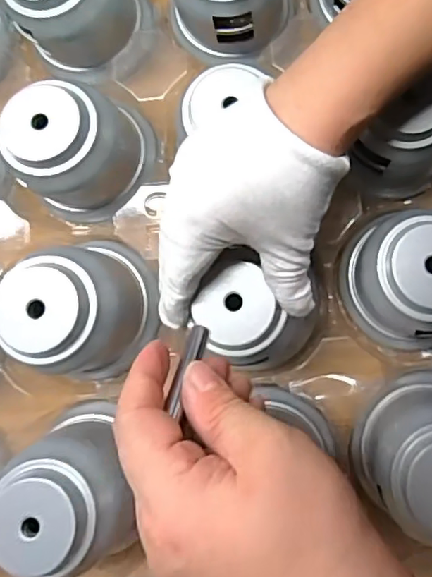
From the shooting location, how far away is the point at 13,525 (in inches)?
12.87

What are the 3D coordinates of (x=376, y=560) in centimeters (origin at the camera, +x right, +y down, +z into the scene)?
(5.6, 8.9, 19.7)

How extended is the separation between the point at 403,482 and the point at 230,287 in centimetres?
13.5

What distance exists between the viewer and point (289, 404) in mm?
371

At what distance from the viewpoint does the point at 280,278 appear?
0.292 meters

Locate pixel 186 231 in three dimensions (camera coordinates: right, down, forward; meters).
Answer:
(-0.012, -0.029, 0.268)

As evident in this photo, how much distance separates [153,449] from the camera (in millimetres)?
215

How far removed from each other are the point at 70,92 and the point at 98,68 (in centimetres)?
7.8

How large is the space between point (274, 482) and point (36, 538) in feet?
0.579

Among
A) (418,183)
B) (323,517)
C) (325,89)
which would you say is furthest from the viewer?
(418,183)

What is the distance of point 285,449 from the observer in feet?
0.676

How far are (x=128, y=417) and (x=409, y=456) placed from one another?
0.156m

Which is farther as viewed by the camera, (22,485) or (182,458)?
(22,485)

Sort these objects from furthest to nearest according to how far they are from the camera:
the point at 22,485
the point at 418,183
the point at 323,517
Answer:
the point at 418,183 → the point at 22,485 → the point at 323,517

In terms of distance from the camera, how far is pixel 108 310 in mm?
351

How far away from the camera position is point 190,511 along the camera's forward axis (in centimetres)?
20.0

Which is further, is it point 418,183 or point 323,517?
point 418,183

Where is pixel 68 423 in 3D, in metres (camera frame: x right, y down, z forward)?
(-0.089, 0.081, 0.395)

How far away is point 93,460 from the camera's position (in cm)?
34.9

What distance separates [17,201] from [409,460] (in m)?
0.311

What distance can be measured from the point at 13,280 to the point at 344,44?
22.1cm

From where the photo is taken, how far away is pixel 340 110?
23.6cm
